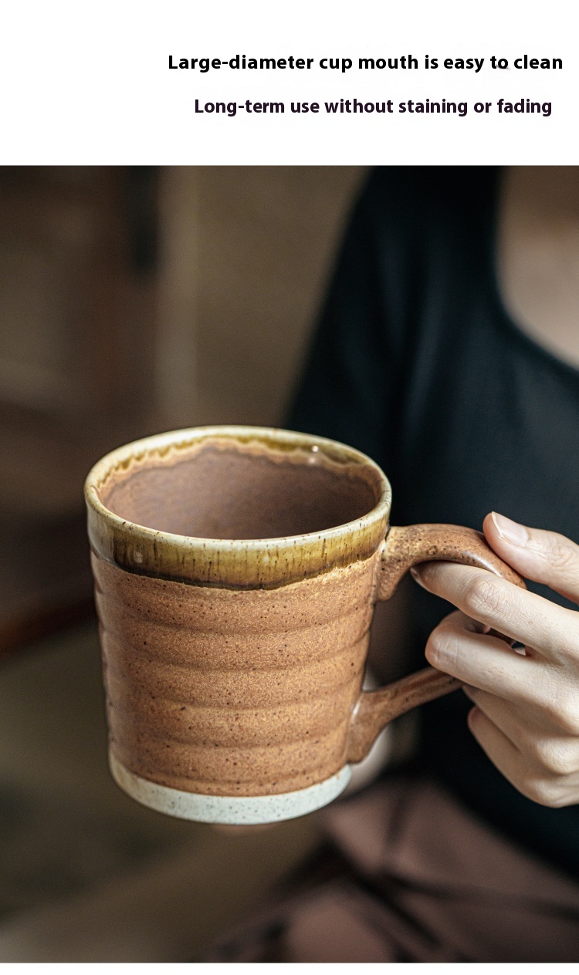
Tell me how far into the scene the mug rim at pixel x=233, y=550 sits, measured from the camera. Tell me briefly. Answer: 361 millimetres or so.
Estimate the physical length of the mug foot at pixel x=229, y=804 from the picture. Tell me briefly. Answer: I make the mug foot at pixel x=229, y=804 about 68 millimetres.
Please tell me how long the mug rim at pixel x=233, y=550 is. Tell me briefly. Answer: I'd say 83 millimetres.
Between the mug foot at pixel x=229, y=804 and the mug rim at pixel x=233, y=550, what's the distance? Tell me briefly. Answer: I get 86 millimetres.
Please tell me the depth of the ceramic mug at pixel x=249, y=616 as seen from the camera. Tell me briefly. Answer: 370 millimetres, roughly.
